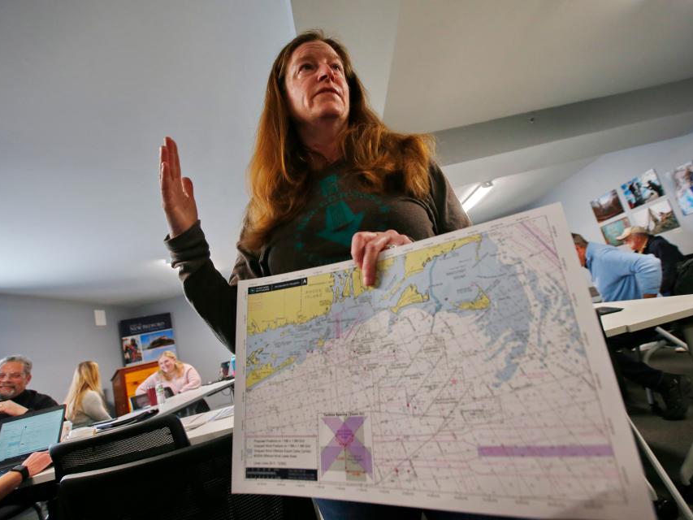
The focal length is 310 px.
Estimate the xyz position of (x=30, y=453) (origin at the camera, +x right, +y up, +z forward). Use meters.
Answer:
(-1.90, -1.16, 1.79)

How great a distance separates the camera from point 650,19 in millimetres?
2732

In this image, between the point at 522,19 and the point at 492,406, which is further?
the point at 522,19

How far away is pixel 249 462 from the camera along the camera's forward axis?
0.51m

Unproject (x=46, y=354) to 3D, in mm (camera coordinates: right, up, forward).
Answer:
(-5464, -1724, 5455)

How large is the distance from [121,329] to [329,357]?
8.85 m

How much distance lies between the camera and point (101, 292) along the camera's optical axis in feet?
20.0

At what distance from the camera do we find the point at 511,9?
229 centimetres

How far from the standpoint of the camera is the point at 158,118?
2.36m

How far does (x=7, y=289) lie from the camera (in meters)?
4.85

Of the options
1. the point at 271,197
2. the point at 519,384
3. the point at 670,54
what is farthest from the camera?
the point at 670,54

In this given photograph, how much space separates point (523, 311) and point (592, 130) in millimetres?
4456

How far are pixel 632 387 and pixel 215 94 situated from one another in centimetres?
488

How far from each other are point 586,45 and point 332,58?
319 cm

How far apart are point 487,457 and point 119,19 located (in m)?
2.46

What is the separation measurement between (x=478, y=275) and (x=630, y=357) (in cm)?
343

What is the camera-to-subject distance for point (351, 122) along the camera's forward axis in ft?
3.11

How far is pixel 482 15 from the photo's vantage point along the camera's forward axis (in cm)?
229

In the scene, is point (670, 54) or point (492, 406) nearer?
point (492, 406)

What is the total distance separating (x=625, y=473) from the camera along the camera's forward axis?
341 mm

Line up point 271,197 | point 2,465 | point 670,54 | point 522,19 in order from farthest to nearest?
point 670,54 > point 522,19 > point 2,465 > point 271,197

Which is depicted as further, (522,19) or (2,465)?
(522,19)

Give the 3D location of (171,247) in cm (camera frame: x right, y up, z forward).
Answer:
(-39, 3, 68)
